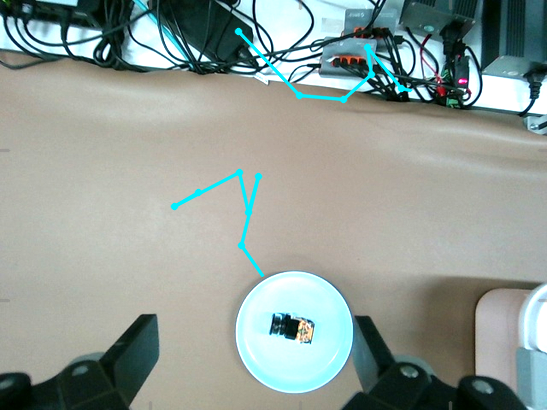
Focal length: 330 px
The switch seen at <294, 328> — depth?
51.3 cm
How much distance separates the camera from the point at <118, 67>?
59.4 cm
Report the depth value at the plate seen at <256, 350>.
53.1 cm
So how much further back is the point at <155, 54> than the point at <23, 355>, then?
8.3 cm
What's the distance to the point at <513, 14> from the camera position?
58.5 cm
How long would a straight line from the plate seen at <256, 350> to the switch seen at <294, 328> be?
7.5 cm
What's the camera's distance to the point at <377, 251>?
56.4 cm
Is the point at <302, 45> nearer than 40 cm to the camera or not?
nope
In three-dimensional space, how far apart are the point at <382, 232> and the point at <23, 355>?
61.4 cm
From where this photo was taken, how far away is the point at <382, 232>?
56.9 cm
